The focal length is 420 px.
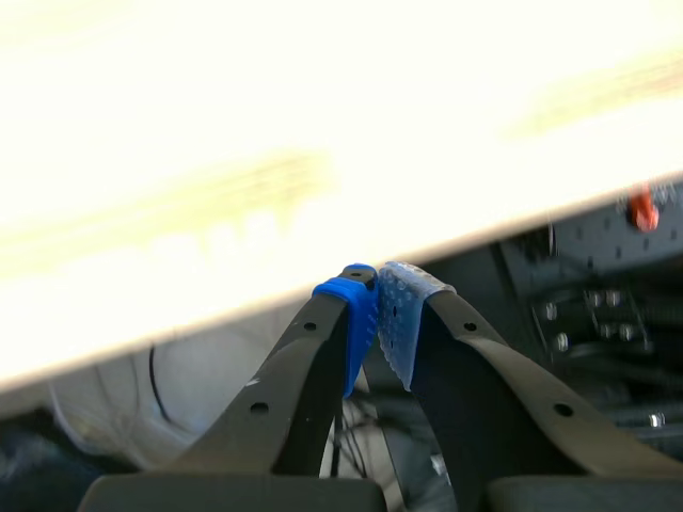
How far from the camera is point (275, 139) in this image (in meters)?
0.174

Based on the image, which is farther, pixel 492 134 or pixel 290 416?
pixel 492 134

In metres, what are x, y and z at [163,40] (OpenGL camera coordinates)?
(-0.077, 0.096, -0.177)

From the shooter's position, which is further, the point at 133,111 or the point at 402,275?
the point at 133,111

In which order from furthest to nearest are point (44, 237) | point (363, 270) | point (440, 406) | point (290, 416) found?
point (44, 237)
point (363, 270)
point (440, 406)
point (290, 416)

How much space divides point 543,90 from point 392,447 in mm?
330

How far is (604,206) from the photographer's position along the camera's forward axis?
0.405 metres

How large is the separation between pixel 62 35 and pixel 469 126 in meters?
0.176

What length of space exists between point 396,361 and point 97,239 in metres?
0.128

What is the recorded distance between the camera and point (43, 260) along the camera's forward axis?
0.164m

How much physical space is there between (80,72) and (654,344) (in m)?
0.442

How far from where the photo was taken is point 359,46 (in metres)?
0.181

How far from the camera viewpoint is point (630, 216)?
404 mm

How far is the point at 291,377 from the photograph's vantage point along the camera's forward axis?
74 millimetres

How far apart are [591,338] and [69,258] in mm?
401

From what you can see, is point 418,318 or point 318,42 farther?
point 318,42

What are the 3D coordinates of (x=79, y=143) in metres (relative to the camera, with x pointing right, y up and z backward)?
(-0.109, 0.050, -0.170)

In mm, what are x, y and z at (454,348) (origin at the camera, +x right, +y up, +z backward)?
(22, -17, -86)

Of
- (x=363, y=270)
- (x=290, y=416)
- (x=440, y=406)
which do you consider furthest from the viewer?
(x=363, y=270)

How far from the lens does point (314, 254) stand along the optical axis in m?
0.169

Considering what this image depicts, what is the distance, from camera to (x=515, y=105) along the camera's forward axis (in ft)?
0.593

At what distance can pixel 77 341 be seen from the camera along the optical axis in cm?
16.1

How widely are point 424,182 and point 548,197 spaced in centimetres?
5.3
